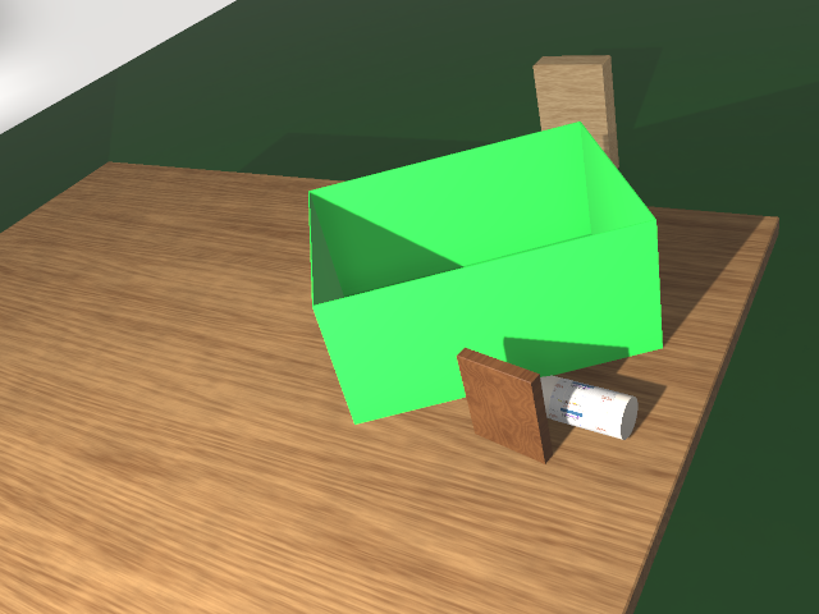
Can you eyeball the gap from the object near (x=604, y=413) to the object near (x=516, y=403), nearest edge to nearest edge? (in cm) 3
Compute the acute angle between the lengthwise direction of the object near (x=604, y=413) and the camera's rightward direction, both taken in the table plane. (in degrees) 34
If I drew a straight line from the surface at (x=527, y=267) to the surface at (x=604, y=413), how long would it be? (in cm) 17
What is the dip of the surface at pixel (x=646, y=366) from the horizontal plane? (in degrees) 0
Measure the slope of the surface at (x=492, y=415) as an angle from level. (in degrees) 90
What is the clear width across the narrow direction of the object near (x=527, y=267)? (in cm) 27
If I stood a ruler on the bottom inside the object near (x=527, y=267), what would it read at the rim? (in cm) 18
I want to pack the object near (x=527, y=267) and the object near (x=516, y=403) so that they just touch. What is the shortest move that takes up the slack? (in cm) 5
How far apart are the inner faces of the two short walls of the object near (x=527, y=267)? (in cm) 37
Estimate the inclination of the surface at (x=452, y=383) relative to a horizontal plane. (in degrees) 90
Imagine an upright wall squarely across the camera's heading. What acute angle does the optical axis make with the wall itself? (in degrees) 55
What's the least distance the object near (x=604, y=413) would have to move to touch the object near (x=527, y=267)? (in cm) 2
